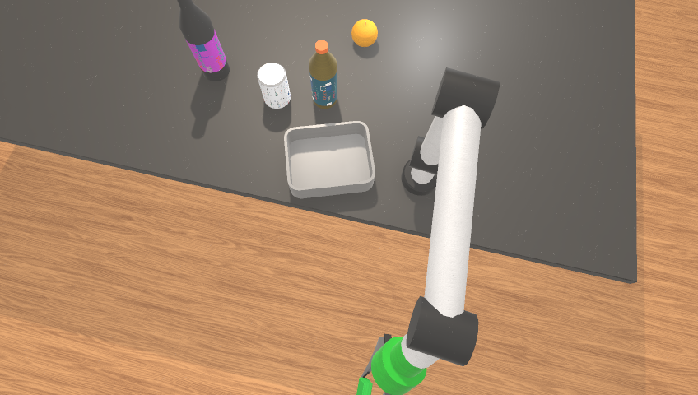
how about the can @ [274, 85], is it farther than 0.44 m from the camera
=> Yes
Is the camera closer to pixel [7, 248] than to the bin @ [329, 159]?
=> No
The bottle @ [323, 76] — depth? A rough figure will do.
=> About 1.00 m
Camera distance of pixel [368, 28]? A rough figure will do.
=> About 1.15 m
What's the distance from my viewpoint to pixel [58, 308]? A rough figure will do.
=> About 1.57 m
